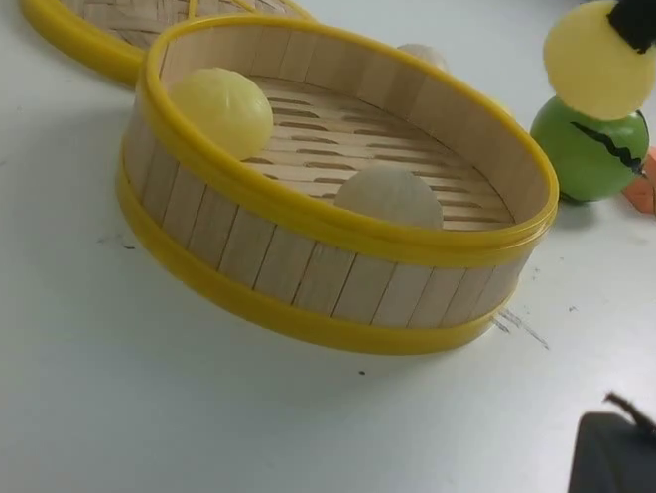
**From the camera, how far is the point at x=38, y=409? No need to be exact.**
0.32 m

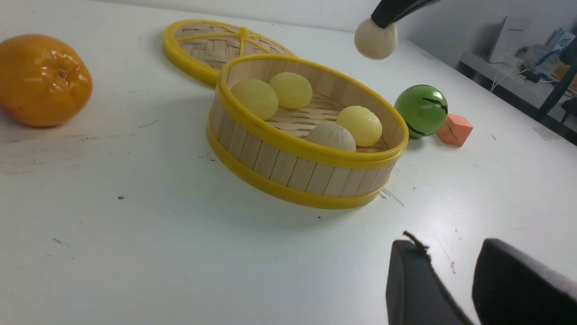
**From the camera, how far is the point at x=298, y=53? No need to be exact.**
0.77 m

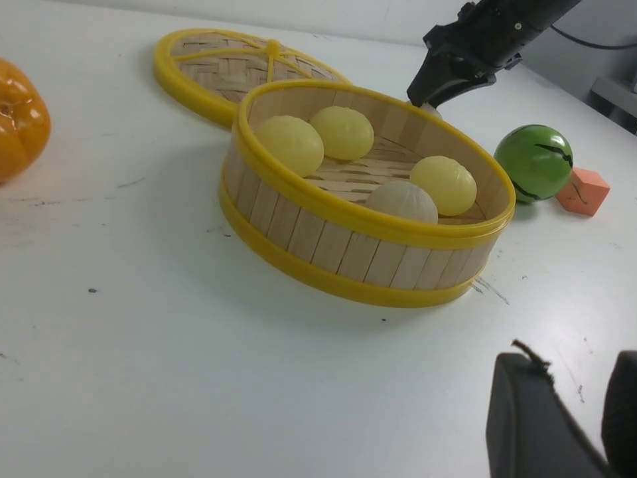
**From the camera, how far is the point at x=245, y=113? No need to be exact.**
0.43 m

